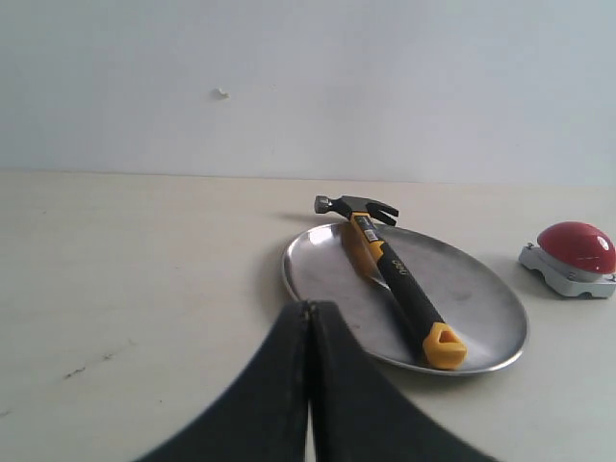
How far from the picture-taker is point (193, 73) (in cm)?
61.9

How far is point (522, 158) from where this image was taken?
88.5 centimetres

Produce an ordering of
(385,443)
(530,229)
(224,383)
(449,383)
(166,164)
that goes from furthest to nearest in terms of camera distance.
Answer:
(530,229), (166,164), (449,383), (224,383), (385,443)

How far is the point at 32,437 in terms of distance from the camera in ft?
0.991

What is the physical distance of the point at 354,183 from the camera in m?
0.783

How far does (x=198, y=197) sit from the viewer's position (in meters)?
0.635

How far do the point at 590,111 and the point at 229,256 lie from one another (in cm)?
73.6

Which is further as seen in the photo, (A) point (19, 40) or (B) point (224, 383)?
(A) point (19, 40)

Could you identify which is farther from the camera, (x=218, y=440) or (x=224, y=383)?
(x=224, y=383)

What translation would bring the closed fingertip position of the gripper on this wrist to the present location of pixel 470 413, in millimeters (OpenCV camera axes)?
(129, 131, 263)

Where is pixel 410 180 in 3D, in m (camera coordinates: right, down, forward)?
(0.182, -0.051, 0.829)

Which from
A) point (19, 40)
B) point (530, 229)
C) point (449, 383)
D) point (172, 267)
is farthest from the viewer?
point (530, 229)

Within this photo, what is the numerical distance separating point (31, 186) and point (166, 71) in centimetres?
21.6

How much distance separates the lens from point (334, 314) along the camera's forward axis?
0.348 ft

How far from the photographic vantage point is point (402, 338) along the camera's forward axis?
448 millimetres

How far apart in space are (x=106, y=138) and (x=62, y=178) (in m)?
0.076

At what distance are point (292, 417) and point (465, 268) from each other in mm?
536

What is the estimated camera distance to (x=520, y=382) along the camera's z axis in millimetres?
425

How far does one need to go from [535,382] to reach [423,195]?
399mm

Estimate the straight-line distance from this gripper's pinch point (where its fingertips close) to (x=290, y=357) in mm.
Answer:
33

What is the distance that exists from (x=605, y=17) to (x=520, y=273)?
48.0 centimetres

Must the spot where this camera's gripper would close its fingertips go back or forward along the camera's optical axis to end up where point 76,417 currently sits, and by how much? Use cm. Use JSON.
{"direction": "forward", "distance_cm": 20.0}

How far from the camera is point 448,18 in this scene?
0.690 meters

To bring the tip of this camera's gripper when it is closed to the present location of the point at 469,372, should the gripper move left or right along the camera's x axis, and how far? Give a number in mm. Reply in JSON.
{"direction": "right", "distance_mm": 135}

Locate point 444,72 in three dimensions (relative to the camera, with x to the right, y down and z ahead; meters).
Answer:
(0.212, -0.211, 0.735)

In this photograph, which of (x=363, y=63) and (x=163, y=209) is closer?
(x=163, y=209)

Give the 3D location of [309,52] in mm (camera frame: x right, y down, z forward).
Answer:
(4, -215, 651)
